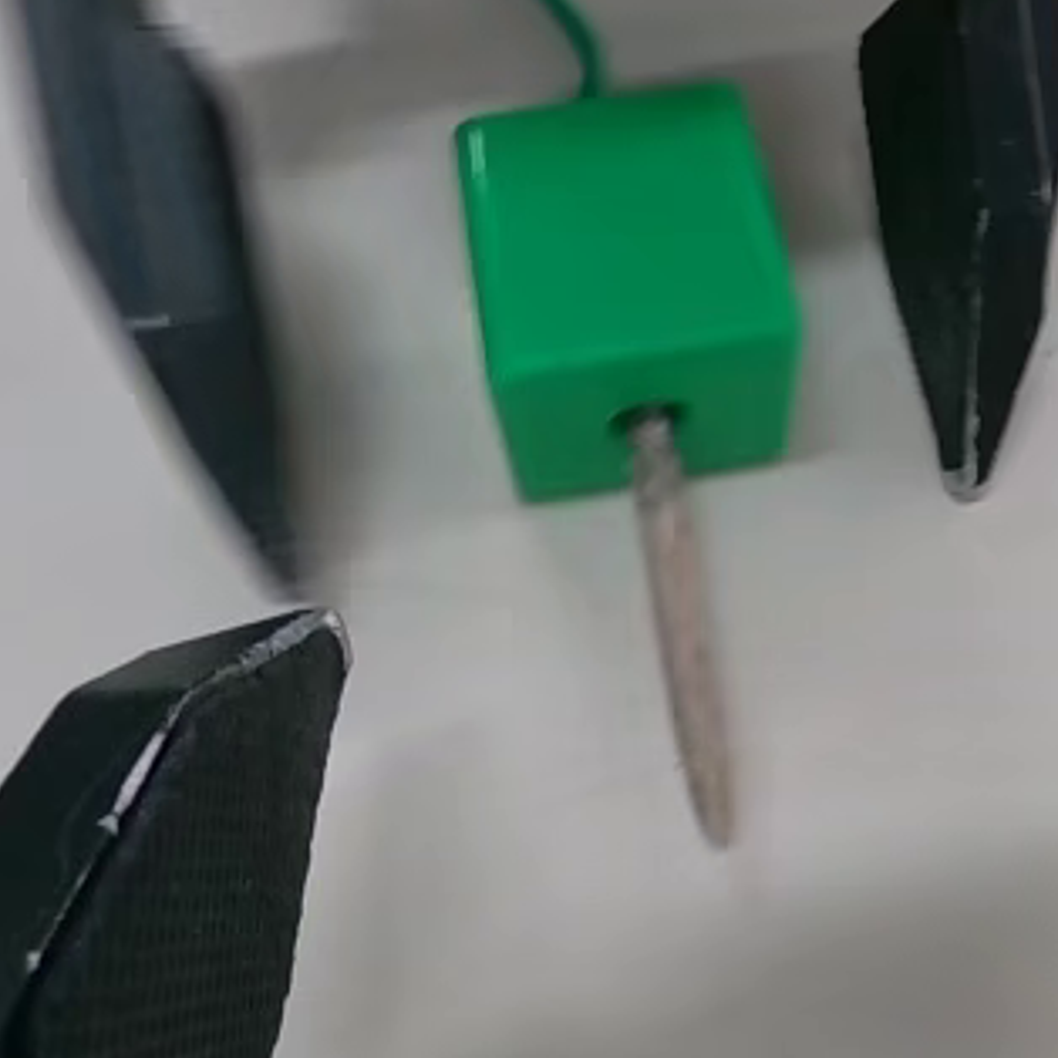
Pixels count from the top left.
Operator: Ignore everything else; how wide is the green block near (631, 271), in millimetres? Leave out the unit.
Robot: 28
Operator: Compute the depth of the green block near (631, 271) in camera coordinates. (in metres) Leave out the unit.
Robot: 0.118
